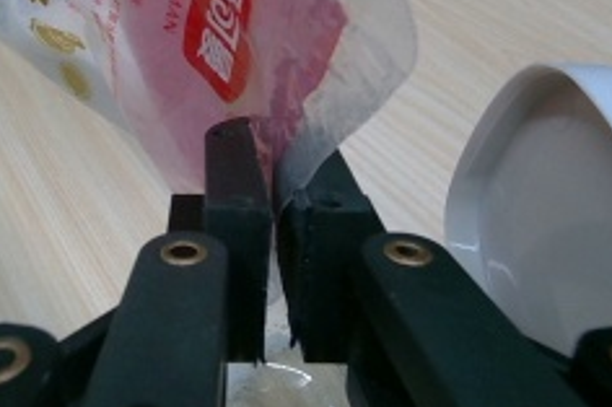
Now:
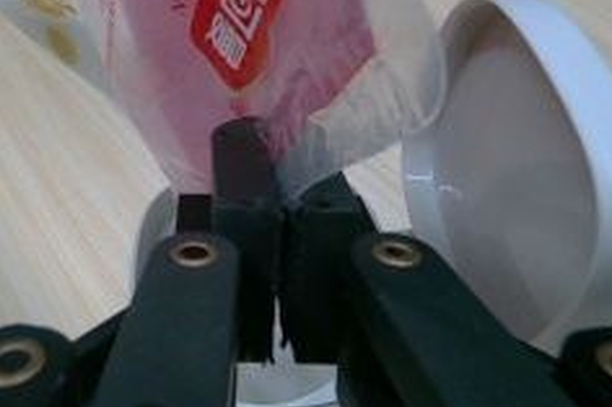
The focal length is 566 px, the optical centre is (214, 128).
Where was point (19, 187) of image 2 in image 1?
[35, 207]
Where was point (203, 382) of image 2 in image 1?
on the gripper
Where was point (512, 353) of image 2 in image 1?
on the gripper
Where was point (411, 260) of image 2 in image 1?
on the gripper
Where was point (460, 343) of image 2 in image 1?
on the gripper
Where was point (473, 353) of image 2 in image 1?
on the gripper
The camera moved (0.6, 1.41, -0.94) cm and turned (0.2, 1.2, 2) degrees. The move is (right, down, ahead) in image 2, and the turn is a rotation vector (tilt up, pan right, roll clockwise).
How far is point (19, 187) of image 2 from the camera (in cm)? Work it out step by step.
Match in image 1: (35, 207)
Lens distortion: small
Without the rotation = (35, 207) rotated by (-0.2, -1.2, -2) degrees = (25, 216)
Parallax in y = 216 − 187 = 29 px
Pixels from centre = 216 − 128 = 88 px
Depth = (focal length × move down − pixels from centre × move ahead) / parallax = (566 × 1.41 − 88 × (-0.94)) / 29 = (798.06 − (-82.72)) / 29 = 880.78 / 29 = 30.4 cm
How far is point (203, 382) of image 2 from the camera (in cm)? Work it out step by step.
Match in image 1: it moves with the camera, so can't triangulate
Estimated depth ≈ 5.2 cm
